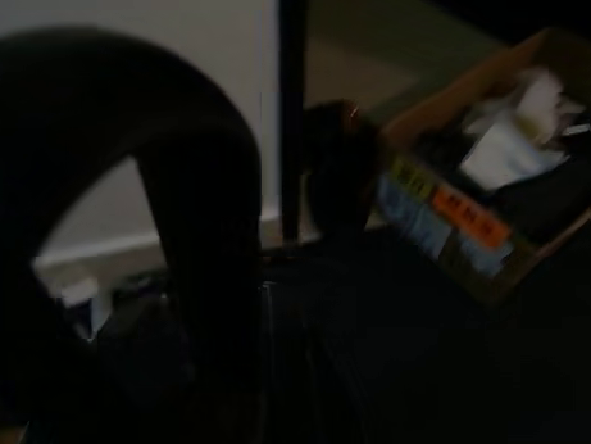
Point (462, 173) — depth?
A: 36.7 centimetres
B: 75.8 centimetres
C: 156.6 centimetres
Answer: B
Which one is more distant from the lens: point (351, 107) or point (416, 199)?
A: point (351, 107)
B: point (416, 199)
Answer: A
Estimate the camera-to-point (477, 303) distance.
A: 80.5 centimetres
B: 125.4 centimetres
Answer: A
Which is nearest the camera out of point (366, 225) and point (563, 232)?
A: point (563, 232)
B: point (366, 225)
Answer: A
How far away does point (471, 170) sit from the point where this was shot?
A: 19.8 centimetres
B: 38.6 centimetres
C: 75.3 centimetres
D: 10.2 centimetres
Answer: C
